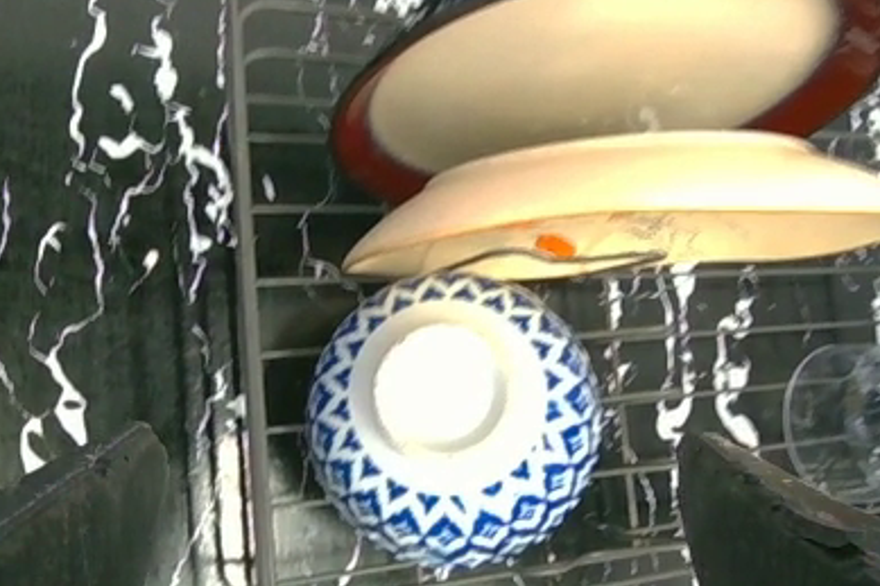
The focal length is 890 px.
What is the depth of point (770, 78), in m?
0.332
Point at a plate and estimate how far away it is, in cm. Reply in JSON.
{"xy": [650, 197], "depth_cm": 22.3}
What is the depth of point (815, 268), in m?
0.504
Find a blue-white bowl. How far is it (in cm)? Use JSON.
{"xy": [455, 417], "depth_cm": 29.7}
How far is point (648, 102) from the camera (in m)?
0.329
